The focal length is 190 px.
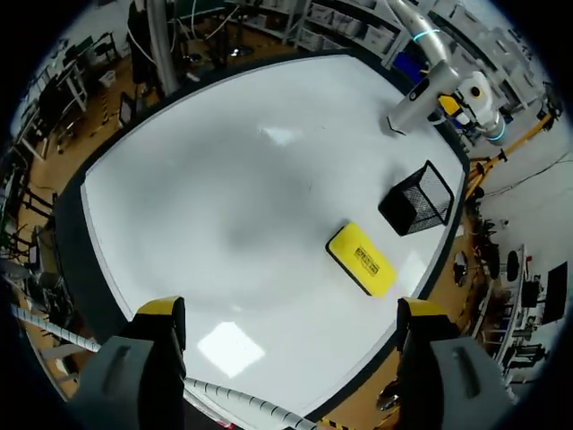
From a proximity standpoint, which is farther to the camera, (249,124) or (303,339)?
(249,124)

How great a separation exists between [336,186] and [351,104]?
236mm

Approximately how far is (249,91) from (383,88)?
16.51 inches

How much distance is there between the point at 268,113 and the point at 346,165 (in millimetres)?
169

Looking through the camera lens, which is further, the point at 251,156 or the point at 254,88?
the point at 254,88

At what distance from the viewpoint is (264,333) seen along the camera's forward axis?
0.208 m

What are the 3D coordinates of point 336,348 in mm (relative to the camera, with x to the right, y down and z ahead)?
(64, 185, 218)

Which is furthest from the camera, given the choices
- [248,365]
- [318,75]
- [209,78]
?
[318,75]

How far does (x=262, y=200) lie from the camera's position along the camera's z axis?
25.6cm

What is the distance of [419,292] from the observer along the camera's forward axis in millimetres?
267

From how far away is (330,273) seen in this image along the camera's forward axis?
24.7cm

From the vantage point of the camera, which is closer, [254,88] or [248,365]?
[248,365]

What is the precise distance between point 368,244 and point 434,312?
18.4 cm

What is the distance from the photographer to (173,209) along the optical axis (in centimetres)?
22.7

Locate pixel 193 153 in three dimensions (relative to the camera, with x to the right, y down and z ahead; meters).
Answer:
(-0.152, -0.102, 0.255)

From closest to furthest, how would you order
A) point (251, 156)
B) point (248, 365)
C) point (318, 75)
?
point (248, 365), point (251, 156), point (318, 75)

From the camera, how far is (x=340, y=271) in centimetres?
25.0

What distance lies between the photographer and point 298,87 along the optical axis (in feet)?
1.126

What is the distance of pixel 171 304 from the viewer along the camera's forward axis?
7.5 centimetres

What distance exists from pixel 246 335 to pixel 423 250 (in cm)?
33.1

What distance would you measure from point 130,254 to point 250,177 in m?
0.215

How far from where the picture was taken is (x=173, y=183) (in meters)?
0.236

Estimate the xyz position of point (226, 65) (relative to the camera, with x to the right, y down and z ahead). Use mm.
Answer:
(-402, -959, 840)
